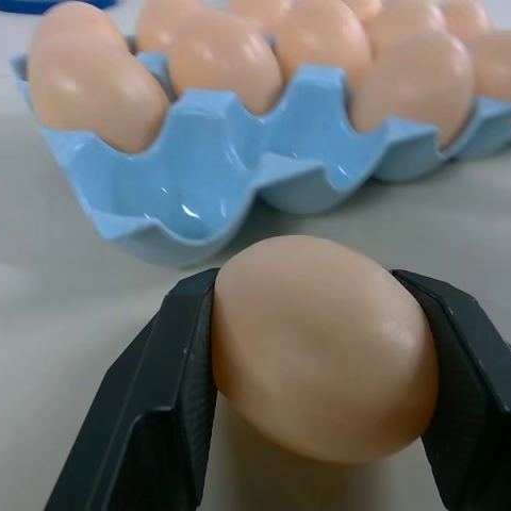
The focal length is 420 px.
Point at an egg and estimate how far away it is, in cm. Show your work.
Location: (324, 350)
Endpoints: (212, 349), (434, 349)
Span in the image = 434 - 212 = 222 px
Real span ≈ 4.2 cm
Distance = focal length × real span / span in the image = 420 × 4.2 / 222 = 7.9 cm
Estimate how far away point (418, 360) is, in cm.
7.3
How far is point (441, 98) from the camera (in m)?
0.143
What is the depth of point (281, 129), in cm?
14.9
